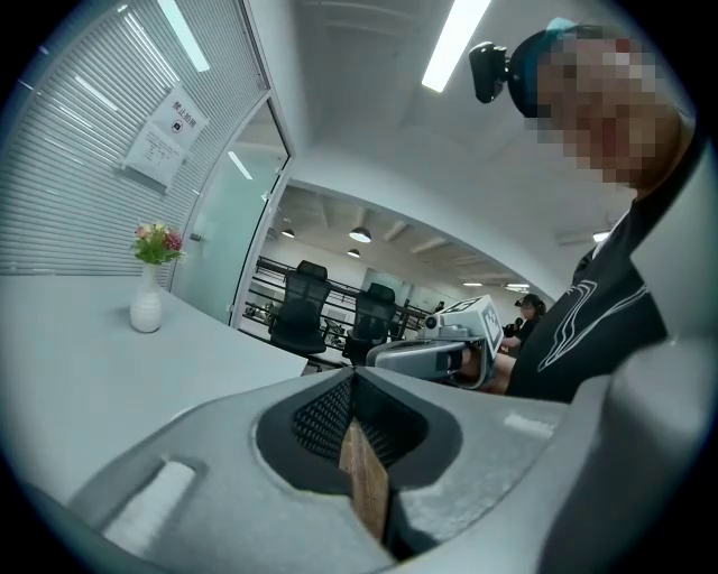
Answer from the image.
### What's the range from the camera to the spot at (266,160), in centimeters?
It's roughly 159.5 cm from the lens.

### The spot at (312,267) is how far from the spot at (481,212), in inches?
Close to 107.2 in.

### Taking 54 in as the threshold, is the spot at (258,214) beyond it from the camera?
yes

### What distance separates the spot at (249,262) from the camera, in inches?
71.6 in from the camera.

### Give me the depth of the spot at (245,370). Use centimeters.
Roughly 39.8 cm.

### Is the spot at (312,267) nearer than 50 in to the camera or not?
no

